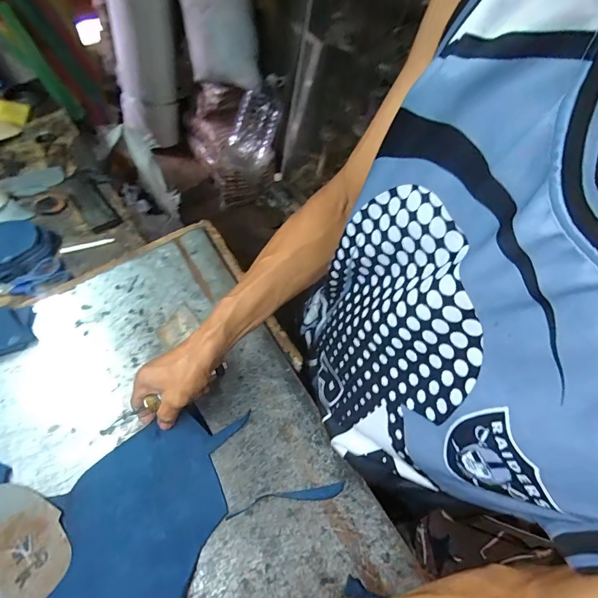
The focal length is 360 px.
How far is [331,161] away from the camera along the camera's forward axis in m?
1.878

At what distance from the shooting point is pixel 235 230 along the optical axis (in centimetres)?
187.4

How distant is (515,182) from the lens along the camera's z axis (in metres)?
0.189

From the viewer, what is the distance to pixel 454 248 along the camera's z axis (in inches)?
9.17

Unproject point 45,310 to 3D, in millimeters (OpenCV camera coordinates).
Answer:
(-391, 17, 542)

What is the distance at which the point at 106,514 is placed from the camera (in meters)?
0.392

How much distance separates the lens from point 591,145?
0.155 meters

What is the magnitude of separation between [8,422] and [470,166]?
59.1 centimetres

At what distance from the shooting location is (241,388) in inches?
19.15

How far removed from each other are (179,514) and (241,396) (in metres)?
0.149

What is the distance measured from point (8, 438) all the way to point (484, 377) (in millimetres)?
551

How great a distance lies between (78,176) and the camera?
71.8 centimetres

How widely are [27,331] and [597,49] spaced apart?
640 millimetres

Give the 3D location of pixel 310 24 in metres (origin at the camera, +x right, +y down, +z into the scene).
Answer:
(0.045, -1.070, 1.392)

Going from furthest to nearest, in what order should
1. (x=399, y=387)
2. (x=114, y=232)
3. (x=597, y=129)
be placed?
(x=114, y=232), (x=399, y=387), (x=597, y=129)

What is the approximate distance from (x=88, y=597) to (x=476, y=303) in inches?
18.42

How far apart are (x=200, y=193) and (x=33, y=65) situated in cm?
114.1

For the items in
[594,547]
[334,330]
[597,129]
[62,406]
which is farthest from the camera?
[62,406]

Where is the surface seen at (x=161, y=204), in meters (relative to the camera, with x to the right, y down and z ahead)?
(-0.420, -0.287, 1.077)

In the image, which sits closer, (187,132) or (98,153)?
(98,153)

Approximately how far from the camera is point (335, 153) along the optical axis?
6.109 ft

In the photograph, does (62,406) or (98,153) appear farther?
(98,153)

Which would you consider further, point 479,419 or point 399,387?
point 399,387
